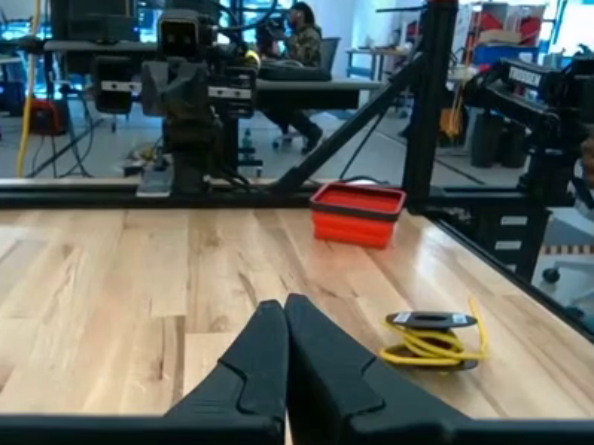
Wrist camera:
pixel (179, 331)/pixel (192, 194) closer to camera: pixel (179, 331)
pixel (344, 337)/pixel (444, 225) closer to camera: pixel (344, 337)
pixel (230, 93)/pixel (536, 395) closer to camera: pixel (536, 395)
